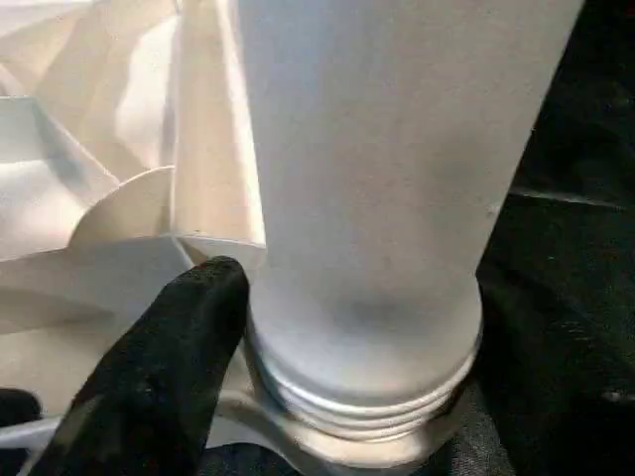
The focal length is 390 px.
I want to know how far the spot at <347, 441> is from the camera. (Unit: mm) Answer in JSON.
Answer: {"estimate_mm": 77}
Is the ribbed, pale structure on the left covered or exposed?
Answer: Exposed
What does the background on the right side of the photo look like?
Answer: Black, slightly shiny sheet
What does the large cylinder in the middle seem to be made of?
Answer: Dull silvery metal
